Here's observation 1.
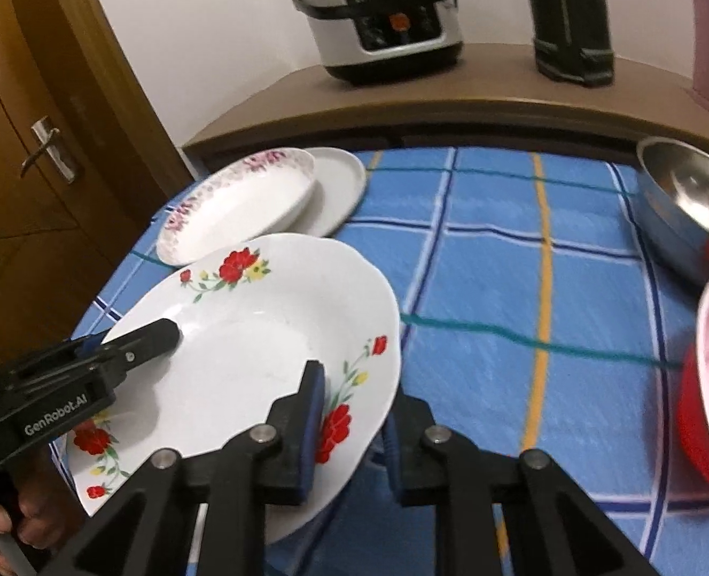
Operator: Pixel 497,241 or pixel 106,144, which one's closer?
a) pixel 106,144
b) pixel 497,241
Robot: b)
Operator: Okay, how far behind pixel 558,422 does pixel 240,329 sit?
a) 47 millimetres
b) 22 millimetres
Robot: a)
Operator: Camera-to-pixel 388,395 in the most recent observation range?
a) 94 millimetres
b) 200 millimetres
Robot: a)
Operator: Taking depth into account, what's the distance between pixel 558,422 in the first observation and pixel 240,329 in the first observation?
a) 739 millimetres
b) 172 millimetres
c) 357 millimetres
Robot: b)
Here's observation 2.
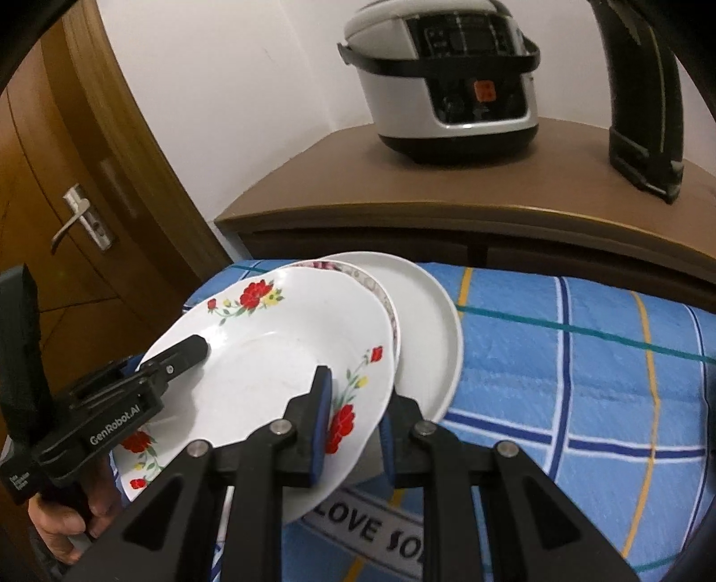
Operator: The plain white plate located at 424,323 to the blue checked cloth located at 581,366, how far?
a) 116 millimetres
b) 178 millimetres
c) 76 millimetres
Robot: a)
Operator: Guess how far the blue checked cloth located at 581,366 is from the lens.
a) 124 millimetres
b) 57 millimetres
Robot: a)
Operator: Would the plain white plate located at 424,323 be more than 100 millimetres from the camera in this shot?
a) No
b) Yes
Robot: b)
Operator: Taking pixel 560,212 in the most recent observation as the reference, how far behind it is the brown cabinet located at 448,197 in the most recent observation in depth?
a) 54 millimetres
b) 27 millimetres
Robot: a)
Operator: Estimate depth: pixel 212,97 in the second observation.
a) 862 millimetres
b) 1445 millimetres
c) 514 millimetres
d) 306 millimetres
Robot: d)
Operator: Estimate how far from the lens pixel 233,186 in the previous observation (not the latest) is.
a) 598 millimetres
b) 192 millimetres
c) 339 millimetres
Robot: c)
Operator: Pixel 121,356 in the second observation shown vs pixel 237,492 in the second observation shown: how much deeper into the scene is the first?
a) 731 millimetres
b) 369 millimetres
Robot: b)
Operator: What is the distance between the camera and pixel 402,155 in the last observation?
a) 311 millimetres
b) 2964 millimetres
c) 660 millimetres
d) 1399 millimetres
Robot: a)
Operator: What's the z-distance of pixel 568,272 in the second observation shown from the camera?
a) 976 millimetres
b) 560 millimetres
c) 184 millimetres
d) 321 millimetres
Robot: c)
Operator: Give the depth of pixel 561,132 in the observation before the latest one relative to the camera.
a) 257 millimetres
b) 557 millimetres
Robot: a)
